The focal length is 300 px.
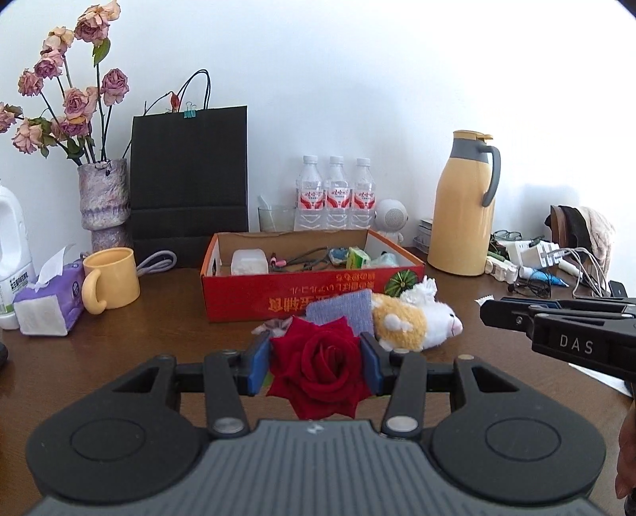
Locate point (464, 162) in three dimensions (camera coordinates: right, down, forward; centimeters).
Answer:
(30.8, -21.7, 54.0)

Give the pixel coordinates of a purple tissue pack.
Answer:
(48, 306)

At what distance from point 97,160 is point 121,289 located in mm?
305

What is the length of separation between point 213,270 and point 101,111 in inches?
15.88

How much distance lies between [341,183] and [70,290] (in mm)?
584

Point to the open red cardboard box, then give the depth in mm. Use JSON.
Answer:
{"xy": [278, 296], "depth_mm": 397}

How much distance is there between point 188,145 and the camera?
1.689 feet

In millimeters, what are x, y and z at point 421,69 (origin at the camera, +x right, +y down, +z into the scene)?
(281, -527, 631)

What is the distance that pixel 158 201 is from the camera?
53.5cm

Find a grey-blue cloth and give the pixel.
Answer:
(342, 312)

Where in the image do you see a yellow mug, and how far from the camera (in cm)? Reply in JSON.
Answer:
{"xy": [113, 278], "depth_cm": 38.6}

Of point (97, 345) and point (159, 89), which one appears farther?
point (159, 89)

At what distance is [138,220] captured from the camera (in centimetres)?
53.7

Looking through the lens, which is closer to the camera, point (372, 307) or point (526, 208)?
point (372, 307)

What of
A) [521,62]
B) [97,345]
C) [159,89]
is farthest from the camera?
[521,62]

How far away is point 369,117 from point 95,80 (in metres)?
0.718

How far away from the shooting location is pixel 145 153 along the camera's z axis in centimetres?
50.0

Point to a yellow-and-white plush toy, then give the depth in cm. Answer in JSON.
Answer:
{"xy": [413, 322], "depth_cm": 31.4}

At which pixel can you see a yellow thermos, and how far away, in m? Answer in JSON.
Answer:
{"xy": [463, 206], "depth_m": 0.553}

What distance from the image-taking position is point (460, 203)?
0.555 m

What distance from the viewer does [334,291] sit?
41.4 centimetres

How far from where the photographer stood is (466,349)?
346 mm

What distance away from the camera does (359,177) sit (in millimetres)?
672
